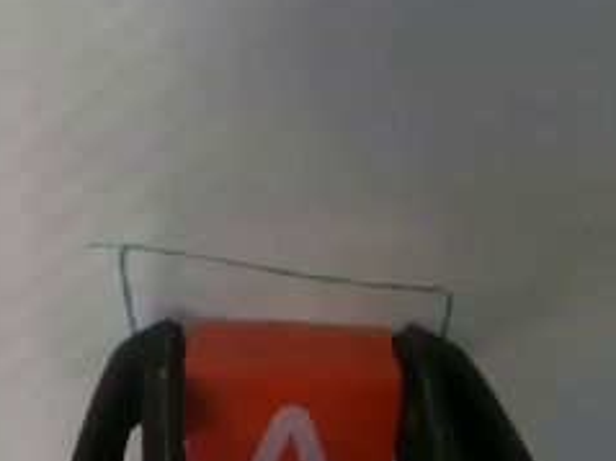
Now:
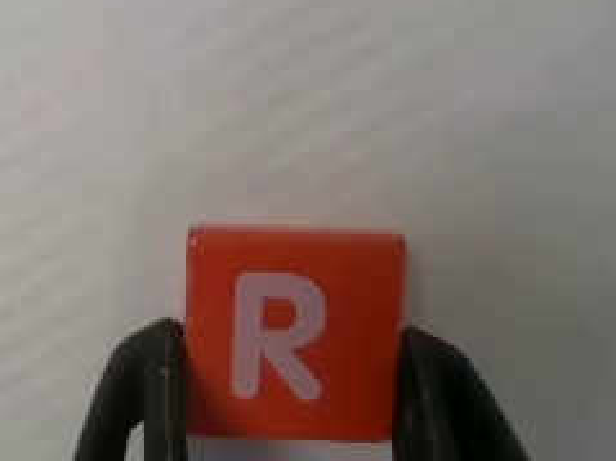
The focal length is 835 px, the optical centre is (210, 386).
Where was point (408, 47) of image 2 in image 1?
out of view
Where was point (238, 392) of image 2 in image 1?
moved
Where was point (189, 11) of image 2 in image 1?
out of view
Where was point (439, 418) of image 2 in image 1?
on the gripper
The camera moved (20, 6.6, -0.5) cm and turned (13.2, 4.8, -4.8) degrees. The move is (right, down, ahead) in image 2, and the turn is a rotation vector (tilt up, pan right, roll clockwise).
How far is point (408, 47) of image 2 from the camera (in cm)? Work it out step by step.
Same point in image 1: out of view, so can't triangulate
Estimated depth: about 11.8 cm
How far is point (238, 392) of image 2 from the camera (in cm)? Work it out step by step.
Same point in image 1: it moved, so can't triangulate
Estimated depth: about 11.7 cm
